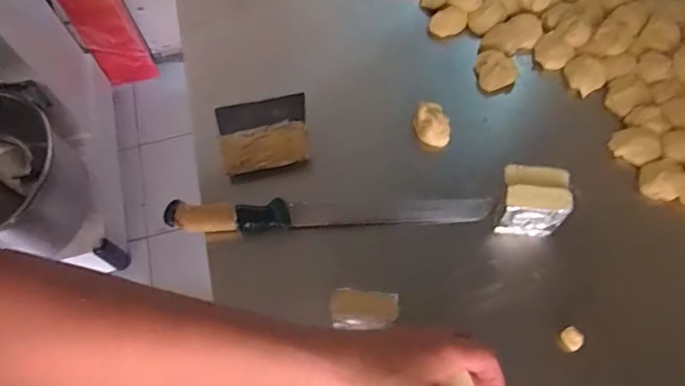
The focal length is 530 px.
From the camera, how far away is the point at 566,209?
0.501 metres

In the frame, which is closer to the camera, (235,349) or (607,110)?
(235,349)

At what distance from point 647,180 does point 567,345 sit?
19.9cm

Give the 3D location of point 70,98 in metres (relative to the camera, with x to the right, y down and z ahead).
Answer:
(-0.686, -0.240, 1.345)

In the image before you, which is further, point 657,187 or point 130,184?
point 130,184

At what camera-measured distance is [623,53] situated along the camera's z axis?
0.610m

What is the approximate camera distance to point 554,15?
0.643 metres

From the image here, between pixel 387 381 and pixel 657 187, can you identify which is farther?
pixel 657 187

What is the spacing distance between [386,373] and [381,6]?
0.496 meters

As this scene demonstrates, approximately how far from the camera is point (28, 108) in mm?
1179

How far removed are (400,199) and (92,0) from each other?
1.227 m

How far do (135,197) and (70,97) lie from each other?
1.126 feet

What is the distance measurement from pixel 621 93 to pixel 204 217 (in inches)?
18.76

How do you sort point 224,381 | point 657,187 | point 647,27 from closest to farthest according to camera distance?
1. point 224,381
2. point 657,187
3. point 647,27

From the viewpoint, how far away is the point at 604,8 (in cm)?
63.8

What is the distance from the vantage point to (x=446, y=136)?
58.5 centimetres

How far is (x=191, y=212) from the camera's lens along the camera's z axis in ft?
1.808

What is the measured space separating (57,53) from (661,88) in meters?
1.270

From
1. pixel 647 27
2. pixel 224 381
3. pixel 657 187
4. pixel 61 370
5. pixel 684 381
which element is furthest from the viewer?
pixel 647 27

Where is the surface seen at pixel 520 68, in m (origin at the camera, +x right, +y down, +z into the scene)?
(0.213, -0.149, 0.638)

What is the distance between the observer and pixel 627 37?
61.0 centimetres

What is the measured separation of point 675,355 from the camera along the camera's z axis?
19.63 inches

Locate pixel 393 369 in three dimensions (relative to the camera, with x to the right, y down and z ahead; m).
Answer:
(0.035, 0.120, 0.361)
